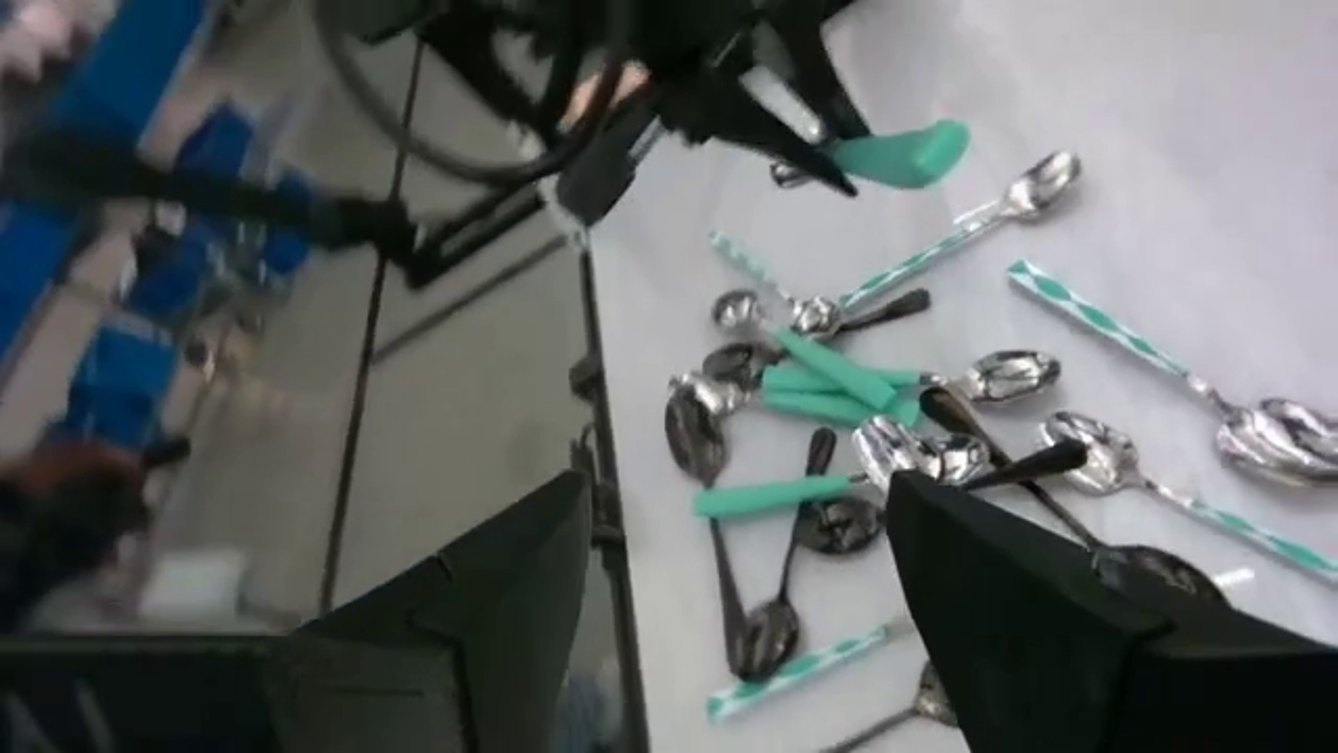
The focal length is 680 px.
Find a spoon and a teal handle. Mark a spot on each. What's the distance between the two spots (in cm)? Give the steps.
Spoon: at (1109, 473), depth ≈ 35.5 cm
Teal handle: at (718, 503), depth ≈ 46.7 cm
Offset across the image ≈ 20.3 cm
Depth offset = 46.7 - 35.5 = 11.2 cm
Total distance = √(offset across the image² + depth offset²) = √(20.3² + 11.2²) = 23.2 cm
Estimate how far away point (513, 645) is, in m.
0.071
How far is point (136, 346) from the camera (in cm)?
298.0
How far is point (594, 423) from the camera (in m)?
0.598
